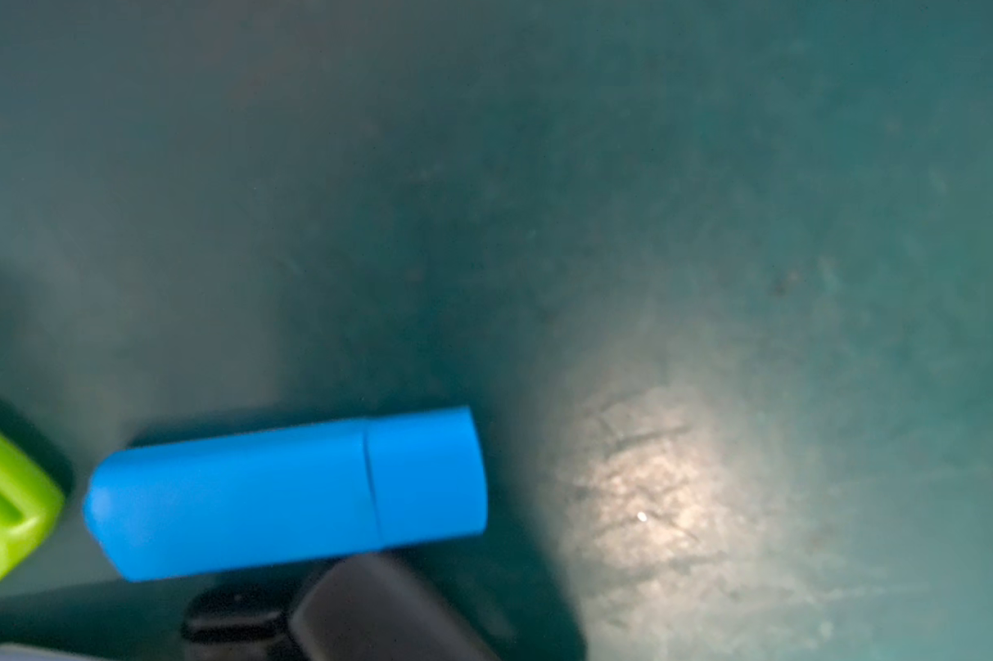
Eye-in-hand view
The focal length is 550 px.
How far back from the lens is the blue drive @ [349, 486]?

7.2 cm.

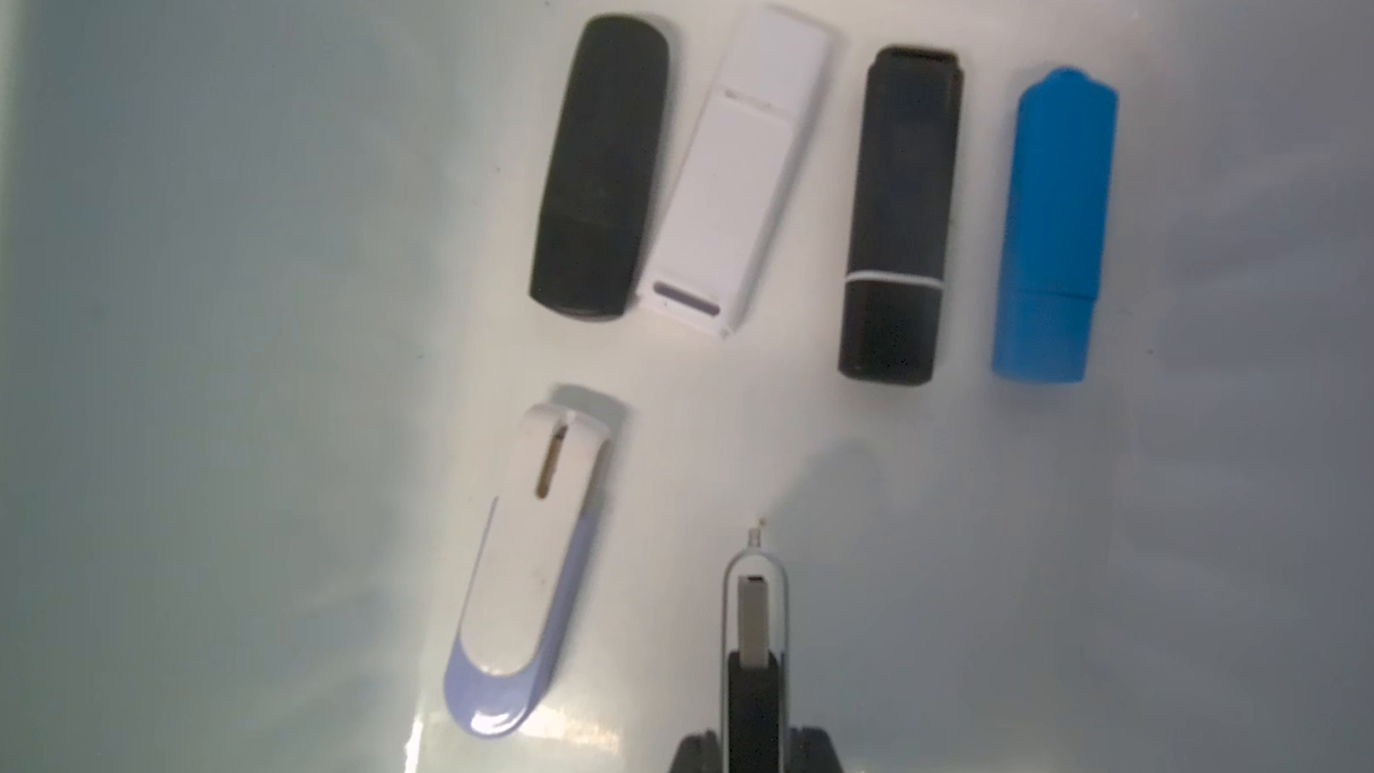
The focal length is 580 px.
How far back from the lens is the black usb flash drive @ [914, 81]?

10.8 cm.

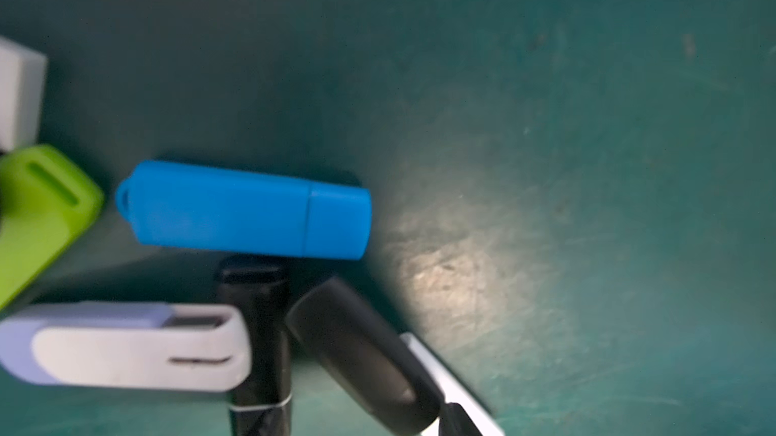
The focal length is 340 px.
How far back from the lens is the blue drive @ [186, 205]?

7.2 cm.

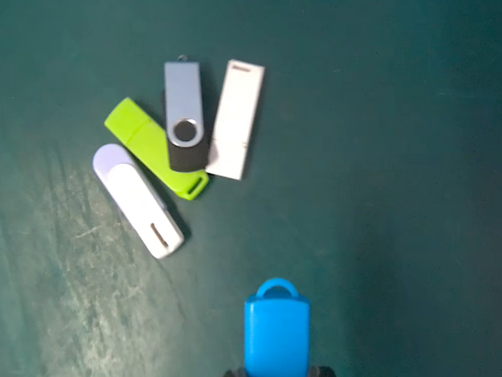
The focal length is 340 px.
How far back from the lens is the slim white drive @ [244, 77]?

17.7 cm.

